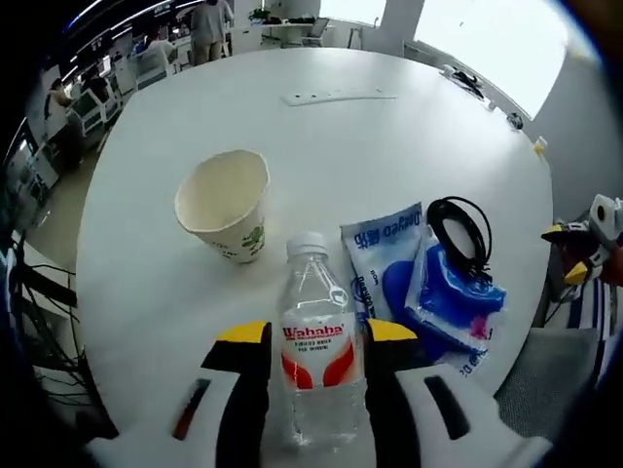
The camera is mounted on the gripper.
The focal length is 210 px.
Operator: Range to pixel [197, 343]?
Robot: 0.141 meters
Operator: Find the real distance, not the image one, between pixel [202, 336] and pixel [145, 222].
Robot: 0.159 meters
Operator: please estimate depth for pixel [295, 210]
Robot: 0.218 meters
